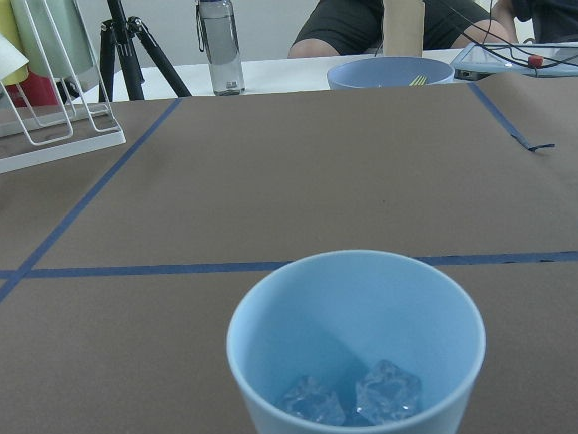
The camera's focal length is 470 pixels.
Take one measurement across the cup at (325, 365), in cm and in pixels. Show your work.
Physical size ≈ 6.9 cm
Opposite edges: (229, 365), (480, 365)
Size in pixels = 480 - 229 = 251 px
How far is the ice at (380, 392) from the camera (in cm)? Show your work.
Physical size ≈ 2.5 cm
Opposite edges: (356, 392), (420, 392)
Size in pixels = 420 - 356 = 64 px
Distance = focal length × physical size / size in pixels = 470 × 2.5 / 64 = 18.4 cm
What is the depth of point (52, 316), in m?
0.287
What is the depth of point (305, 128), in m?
0.526
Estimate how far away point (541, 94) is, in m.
0.572
